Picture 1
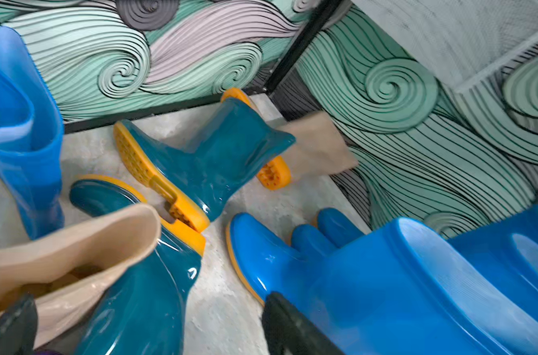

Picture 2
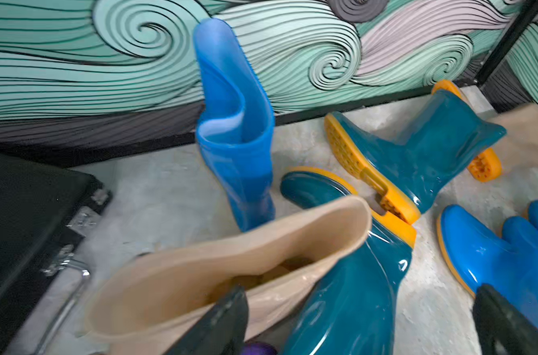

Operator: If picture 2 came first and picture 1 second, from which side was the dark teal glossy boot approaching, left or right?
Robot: right
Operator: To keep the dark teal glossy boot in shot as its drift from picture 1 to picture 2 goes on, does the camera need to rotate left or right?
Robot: right
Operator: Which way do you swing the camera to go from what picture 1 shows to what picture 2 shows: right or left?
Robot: left
